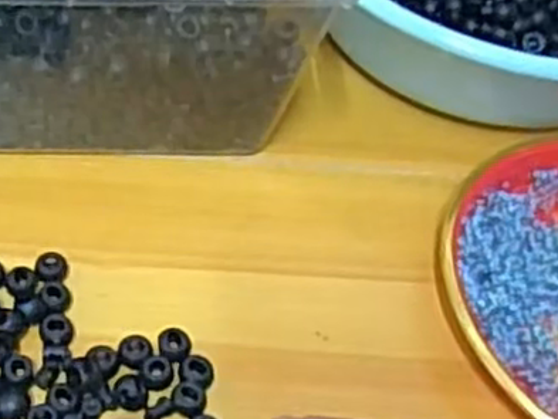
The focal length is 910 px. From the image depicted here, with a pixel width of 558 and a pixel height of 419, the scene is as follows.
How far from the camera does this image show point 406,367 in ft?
1.695

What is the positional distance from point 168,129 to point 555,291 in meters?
0.225

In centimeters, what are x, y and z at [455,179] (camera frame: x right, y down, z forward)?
(9.9, -1.9, 56.5)

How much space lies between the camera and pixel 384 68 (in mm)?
620

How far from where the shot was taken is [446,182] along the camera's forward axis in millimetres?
563

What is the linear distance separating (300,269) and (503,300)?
0.104 meters

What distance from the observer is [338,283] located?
52.3 centimetres

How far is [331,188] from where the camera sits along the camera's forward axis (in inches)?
21.89

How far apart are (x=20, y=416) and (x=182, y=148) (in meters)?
0.193

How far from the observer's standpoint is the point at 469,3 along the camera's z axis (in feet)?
2.023

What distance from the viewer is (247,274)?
51.6cm

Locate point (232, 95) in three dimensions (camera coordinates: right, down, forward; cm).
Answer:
(-2.7, -6.4, 51.3)

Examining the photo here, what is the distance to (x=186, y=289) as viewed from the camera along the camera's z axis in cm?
50.3

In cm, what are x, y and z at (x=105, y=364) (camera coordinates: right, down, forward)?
(-8.7, 7.8, 45.7)

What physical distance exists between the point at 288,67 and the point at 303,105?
9.1cm

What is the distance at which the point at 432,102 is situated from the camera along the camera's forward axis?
61.9 centimetres
